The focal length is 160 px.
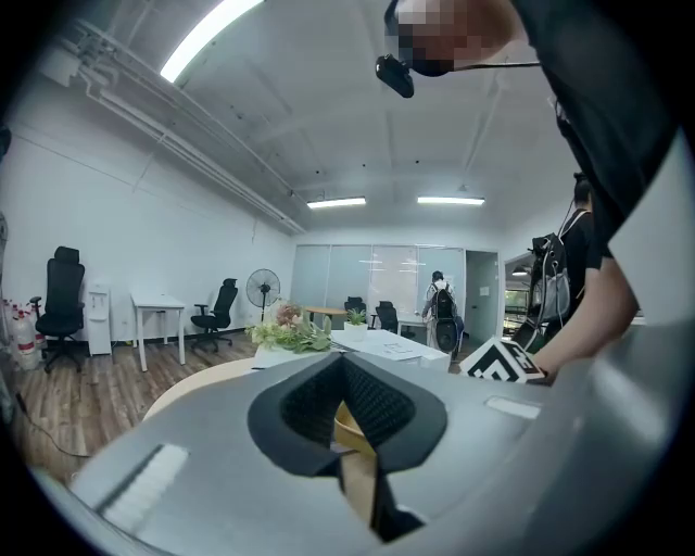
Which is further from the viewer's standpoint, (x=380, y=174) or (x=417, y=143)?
(x=380, y=174)

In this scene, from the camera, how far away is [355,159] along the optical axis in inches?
120.02

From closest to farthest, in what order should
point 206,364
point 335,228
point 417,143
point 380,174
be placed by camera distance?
1. point 206,364
2. point 417,143
3. point 380,174
4. point 335,228

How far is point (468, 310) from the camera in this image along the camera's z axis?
4.359m

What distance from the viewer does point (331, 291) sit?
14.581 ft

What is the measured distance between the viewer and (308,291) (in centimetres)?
463.8

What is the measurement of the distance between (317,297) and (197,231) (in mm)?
3245

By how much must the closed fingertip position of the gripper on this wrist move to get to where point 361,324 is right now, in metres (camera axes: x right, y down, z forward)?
(0.037, 0.089, 0.365)

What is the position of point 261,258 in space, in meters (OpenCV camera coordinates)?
(-2.139, -0.444, 3.856)

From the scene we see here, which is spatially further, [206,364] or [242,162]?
[242,162]

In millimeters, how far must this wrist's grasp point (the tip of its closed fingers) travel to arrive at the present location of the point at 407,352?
364

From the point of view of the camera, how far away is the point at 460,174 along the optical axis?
113.66 inches

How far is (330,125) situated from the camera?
2288 mm

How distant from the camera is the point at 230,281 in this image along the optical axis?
268.9 cm

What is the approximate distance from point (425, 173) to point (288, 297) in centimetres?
495.9

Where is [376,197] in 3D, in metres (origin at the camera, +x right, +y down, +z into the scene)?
(0.828, -2.165, 4.152)

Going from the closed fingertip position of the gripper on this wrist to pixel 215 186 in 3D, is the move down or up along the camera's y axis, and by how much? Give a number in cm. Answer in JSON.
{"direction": "up", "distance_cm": 184.4}

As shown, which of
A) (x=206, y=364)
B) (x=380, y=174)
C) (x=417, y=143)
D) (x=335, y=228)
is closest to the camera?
(x=206, y=364)

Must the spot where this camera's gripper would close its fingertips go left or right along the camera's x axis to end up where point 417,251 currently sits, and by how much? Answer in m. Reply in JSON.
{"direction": "right", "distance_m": 1.834}

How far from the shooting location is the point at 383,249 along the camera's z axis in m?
4.235

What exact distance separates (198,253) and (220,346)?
5.685ft

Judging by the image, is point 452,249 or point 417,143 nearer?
point 417,143

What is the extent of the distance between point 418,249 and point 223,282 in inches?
176.89

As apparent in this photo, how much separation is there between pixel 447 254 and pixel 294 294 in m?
4.390

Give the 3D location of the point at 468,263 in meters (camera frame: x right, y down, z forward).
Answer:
(3.887, -0.418, 4.466)

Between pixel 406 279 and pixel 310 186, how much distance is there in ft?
11.232

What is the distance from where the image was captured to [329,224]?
4788 mm
